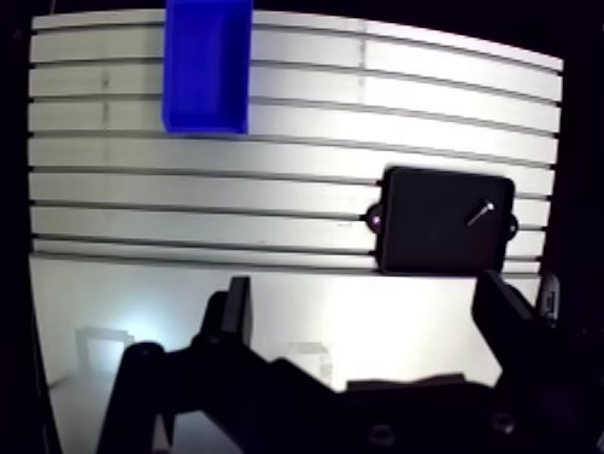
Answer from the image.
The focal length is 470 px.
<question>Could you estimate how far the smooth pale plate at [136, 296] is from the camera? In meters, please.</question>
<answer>around 0.626 meters</answer>
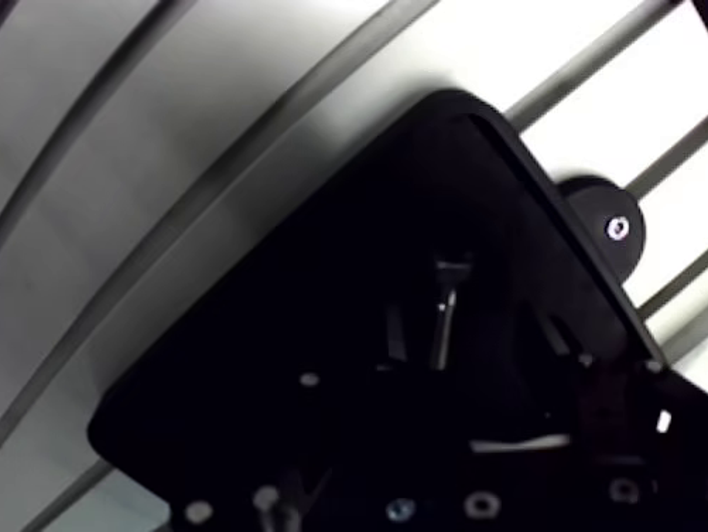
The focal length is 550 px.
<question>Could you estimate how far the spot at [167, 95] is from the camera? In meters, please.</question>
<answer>around 0.158 meters</answer>
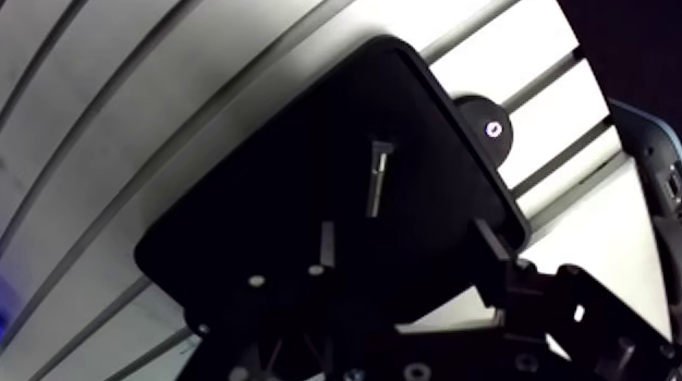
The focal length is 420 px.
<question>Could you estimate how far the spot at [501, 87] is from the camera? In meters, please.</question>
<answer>around 0.210 meters</answer>
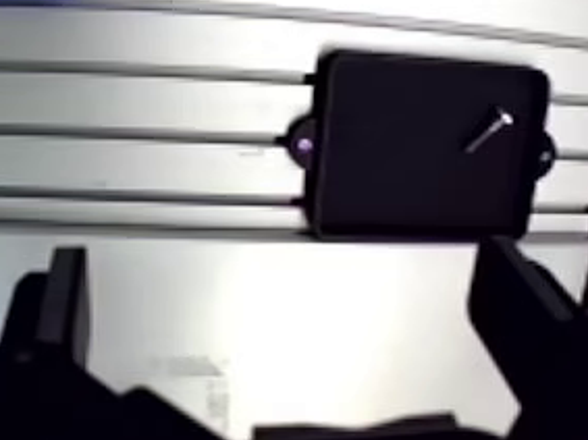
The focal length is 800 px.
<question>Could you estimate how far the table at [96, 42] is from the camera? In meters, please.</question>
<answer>around 0.571 meters</answer>
